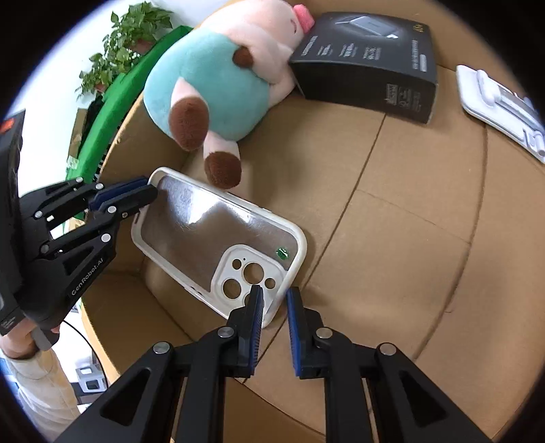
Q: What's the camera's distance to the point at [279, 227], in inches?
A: 5.4
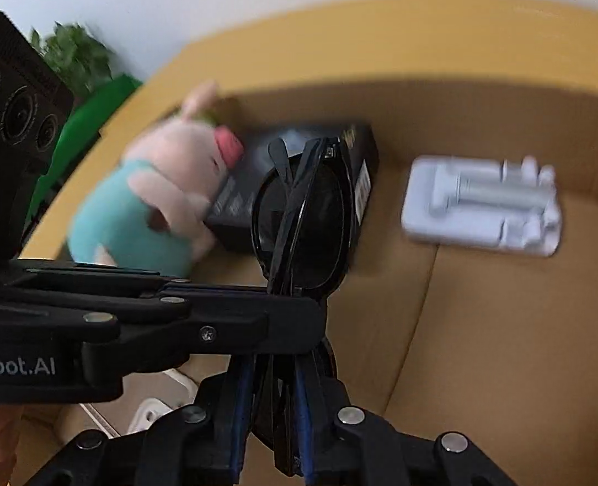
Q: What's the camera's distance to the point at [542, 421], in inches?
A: 5.0
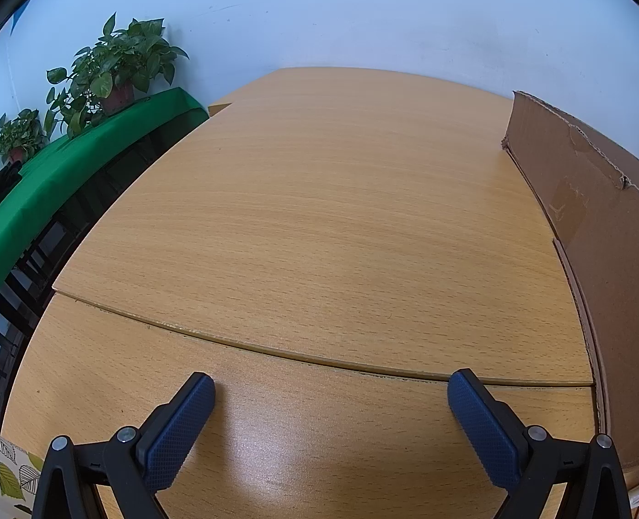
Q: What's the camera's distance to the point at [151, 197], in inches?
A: 8.6
